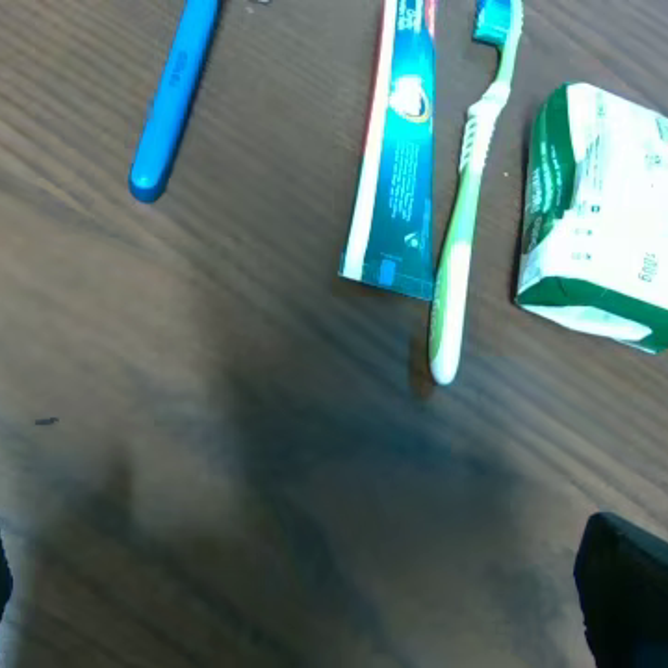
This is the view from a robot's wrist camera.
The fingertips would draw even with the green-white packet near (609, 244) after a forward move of 0.11 m.
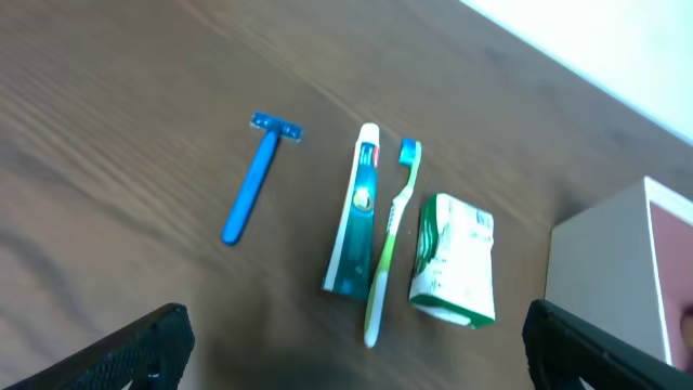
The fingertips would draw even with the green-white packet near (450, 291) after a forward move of 0.11 m.
